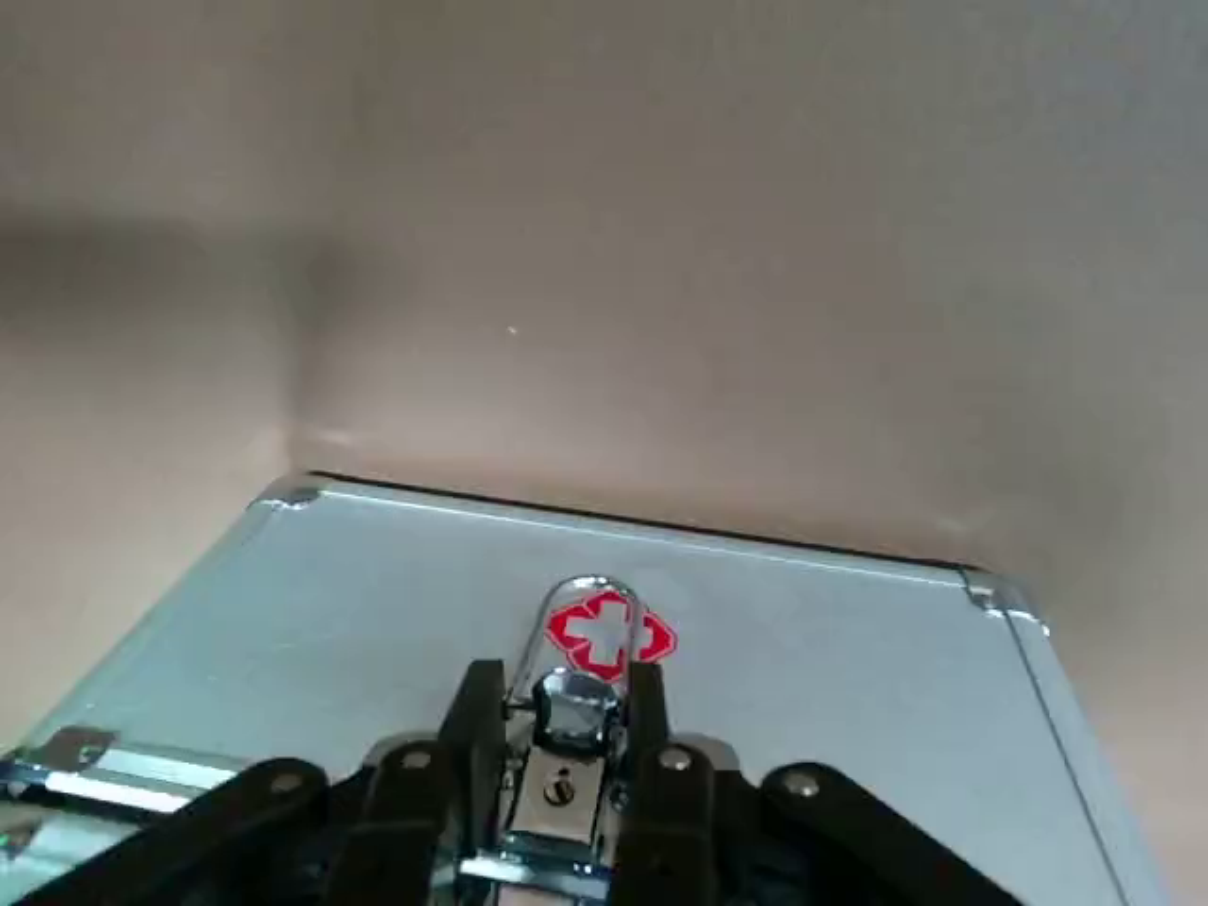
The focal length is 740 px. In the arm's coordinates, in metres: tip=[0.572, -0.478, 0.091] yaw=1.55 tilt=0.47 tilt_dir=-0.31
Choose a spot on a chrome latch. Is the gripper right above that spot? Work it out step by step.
Chrome latch: at (599, 638)
Going straight down, the gripper lands at: (568, 700)
Offset right in the picture ≈ 0.001 m
Offset up in the picture ≈ -0.013 m (measured in the arm's xy plane; from this camera angle, the point appears above the landing spot)
Picture right, in the arm's axes = (cos(yaw), sin(yaw)) = (cos(1.55), sin(1.55)) = (0.021, 1.000)
Picture up, in the arm's axes = (-sin(yaw), cos(yaw)) = (-1.000, 0.021)
Move = offset right × picture right + offset up × picture up = 0.001 × (0.021, 1.000) + (-0.013) × (-1.000, 0.021) = (0.013, 0.001) m
Target = tip + move = (0.572, -0.478) + (0.013, 0.001) = (0.585, -0.477) m
Distance to move = √(0.013² + 0.001²) = 0.013 m
Lined up (within 0.02 m)? 0.013 < 0.02, so yes
